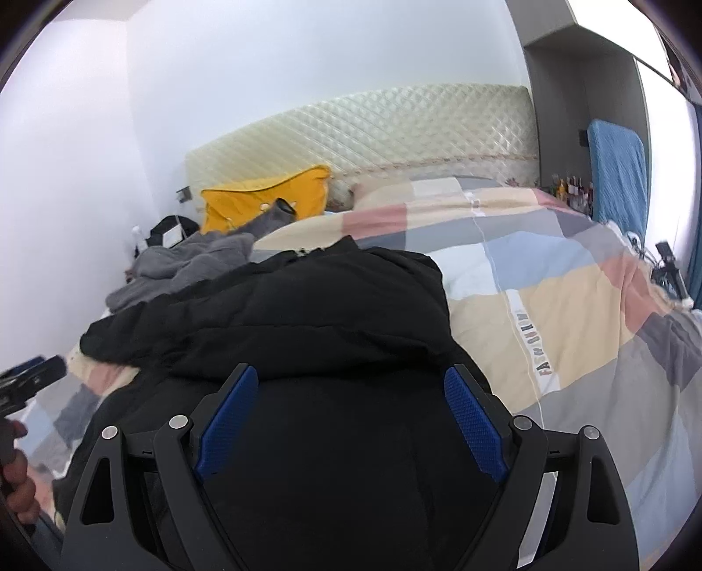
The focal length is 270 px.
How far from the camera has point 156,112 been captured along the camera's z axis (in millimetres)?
1068

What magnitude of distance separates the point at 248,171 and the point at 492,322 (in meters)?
1.193

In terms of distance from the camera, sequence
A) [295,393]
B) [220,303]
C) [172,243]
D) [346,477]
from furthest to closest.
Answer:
[172,243] → [220,303] → [295,393] → [346,477]

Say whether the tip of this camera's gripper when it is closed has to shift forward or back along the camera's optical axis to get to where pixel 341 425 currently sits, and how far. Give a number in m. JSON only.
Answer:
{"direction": "forward", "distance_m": 0.090}

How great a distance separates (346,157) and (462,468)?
44.50 inches

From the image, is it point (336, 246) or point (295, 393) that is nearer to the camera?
point (295, 393)

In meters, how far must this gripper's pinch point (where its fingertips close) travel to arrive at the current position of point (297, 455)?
0.119

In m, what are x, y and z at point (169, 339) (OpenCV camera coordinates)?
(-0.282, 0.074, 0.355)

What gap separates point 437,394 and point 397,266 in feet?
0.540

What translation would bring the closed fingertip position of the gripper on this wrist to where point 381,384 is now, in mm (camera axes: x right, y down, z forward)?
(33, 57, 135)

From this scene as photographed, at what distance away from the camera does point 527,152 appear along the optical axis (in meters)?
0.877

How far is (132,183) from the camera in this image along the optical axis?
3.949 feet

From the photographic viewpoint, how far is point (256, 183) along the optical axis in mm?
1086

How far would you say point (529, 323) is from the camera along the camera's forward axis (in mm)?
336

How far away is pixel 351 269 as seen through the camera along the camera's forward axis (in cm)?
33.0

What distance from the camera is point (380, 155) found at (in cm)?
101.6

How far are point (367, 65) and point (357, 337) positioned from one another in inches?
48.26

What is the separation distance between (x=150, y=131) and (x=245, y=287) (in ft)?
5.533

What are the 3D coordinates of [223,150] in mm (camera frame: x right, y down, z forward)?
(-613, -694, 1089)

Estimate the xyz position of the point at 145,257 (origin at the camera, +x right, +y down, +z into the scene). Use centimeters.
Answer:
(-72.9, -12.6, 76.8)

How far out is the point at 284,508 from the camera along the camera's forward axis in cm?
14.3

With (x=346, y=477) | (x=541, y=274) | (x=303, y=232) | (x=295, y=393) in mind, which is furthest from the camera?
(x=303, y=232)

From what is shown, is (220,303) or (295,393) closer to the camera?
(295,393)

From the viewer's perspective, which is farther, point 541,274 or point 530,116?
point 530,116

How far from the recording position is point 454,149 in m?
0.944

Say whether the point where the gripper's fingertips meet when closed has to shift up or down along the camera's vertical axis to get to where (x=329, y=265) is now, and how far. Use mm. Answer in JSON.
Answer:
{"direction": "up", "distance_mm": 71}

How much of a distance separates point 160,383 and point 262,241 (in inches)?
21.31
